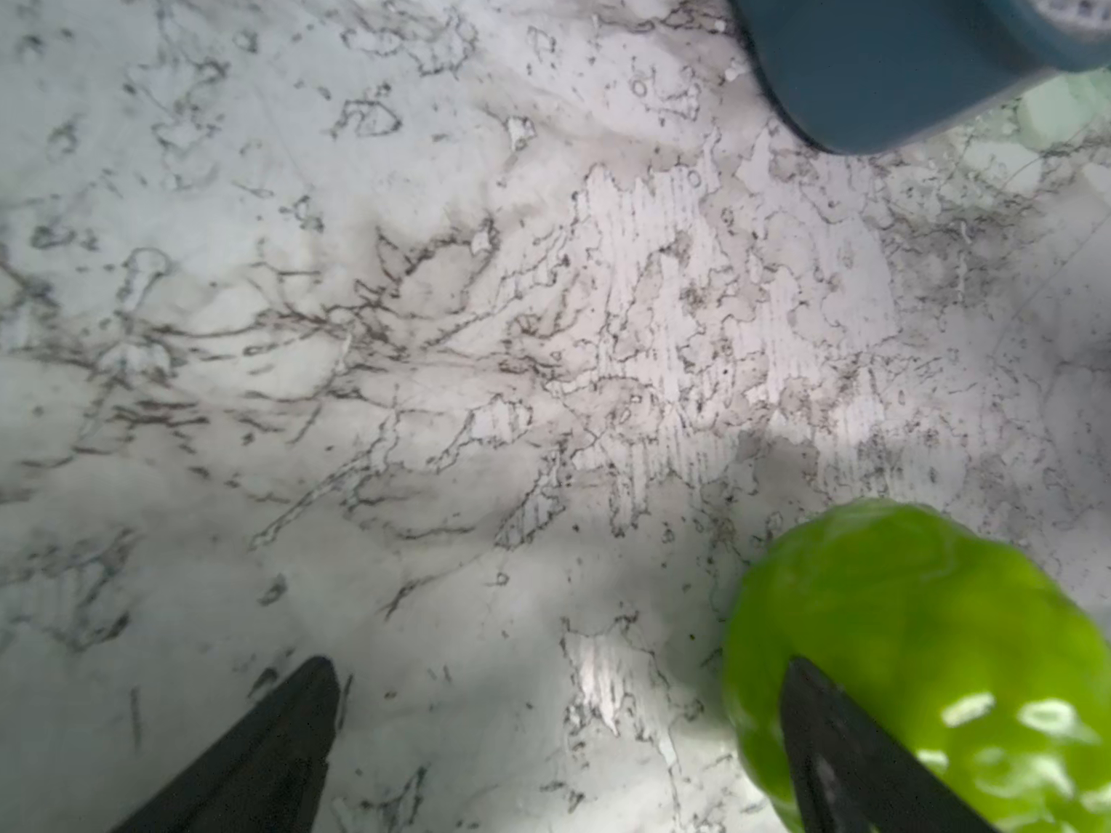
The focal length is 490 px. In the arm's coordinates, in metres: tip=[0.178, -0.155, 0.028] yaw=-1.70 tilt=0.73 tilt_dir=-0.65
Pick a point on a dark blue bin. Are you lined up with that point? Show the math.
Dark blue bin: pixel (893, 46)
Where the gripper would land if lowered vertically: (513, 651)
Error right in the picture ≈ 0.093 m
Error up in the picture ≈ 0.146 m
Picture right, in the arm's axes = (cos(yaw), sin(yaw)) = (cos(-1.70), sin(-1.70)) = (-0.129, -0.992)
Picture up, in the arm's axes = (-sin(yaw), cos(yaw)) = (0.992, -0.129)
Move = error right · picture right + error up · picture up = 0.093 · (-0.129, -0.992) + 0.146 · (0.992, -0.129) = (0.133, -0.111) m
Target = tip + move = (0.178, -0.155) + (0.133, -0.111) = (0.311, -0.266) m
Length of the move = √(0.133² + (-0.111)²) = 0.173 m
Lined up (within 0.02 m)? 0.173 ≥ 0.02, so no
